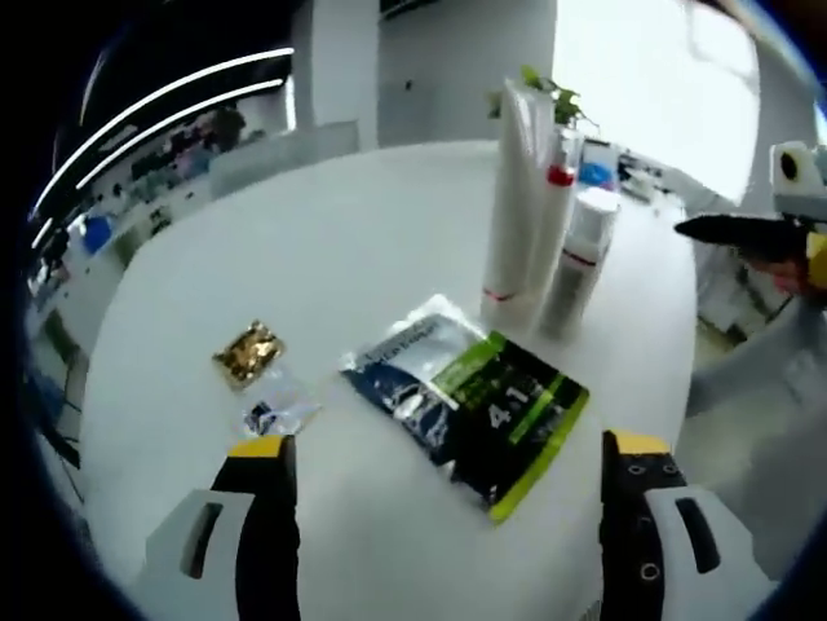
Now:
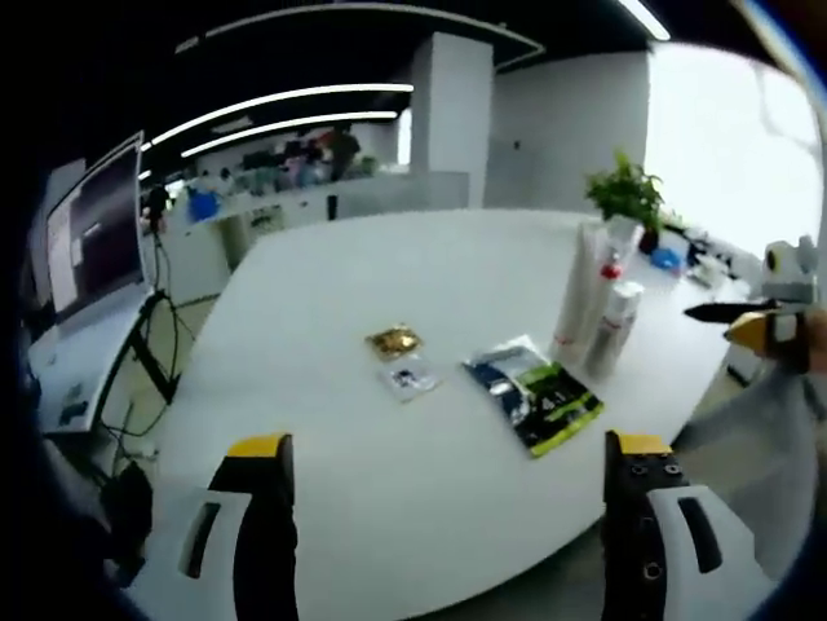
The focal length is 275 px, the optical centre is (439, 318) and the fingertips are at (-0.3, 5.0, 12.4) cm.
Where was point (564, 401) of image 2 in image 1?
[525, 403]
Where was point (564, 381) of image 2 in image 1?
[517, 363]
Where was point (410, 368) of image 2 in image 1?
[267, 398]
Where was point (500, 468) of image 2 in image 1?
[442, 549]
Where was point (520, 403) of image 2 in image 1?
[448, 426]
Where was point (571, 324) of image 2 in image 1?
[511, 267]
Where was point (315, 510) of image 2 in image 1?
out of view
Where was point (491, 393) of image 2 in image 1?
[398, 419]
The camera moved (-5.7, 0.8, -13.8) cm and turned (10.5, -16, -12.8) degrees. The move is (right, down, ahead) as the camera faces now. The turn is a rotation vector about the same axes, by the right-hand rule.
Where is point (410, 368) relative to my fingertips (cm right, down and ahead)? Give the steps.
In image 1: (267, 398)
Lens distortion: too large to triangulate
Depth: about 32.8 cm
Right of the camera = (x - centre x) * depth / focal length = (410 - 439) * 32.8 / 275 = -3.5 cm
Down from the camera = (y - centre y) * depth / focal length = (368 - 318) * 32.8 / 275 = 6.0 cm
Offset = (right, down, depth) - fingertips = (-3.5, 6.0, 32.8) - (-0.3, 5.0, 12.4) = (-3.2, 1.0, 20.4) cm
Between the fingers? no
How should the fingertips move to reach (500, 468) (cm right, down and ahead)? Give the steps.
In image 1: (442, 549)
Lens distortion: too large to triangulate
Depth: about 21.8 cm
Right of the camera: about 5.6 cm
Down from the camera: about 13.6 cm
Offset = (right, down, depth) - fingertips = (5.6, 13.6, 21.8) - (-0.3, 5.0, 12.4) = (5.9, 8.6, 9.4) cm
Between the fingers? no
